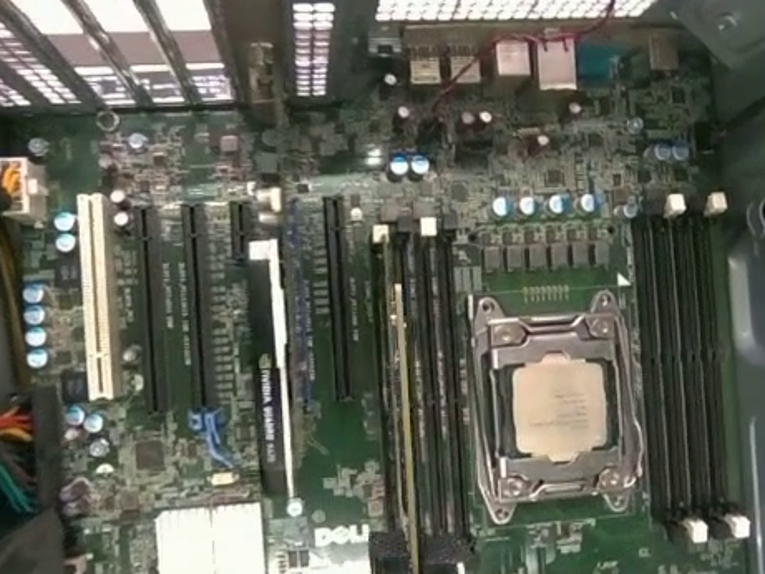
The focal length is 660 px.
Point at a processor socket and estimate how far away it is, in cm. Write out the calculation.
Pixel: (556, 407)
Edges: (547, 314), (562, 496)
Size in pixels = sqrt((562 - 547)^2 + (496 - 314)^2) = 183 px
Real size ≈ 8.3 cm
Distance = focal length * real size / size in pixels = 660 * 8.3 / 183 = 29.9 cm
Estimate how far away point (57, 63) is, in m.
0.233
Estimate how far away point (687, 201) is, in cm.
29.6
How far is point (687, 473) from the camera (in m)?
0.306
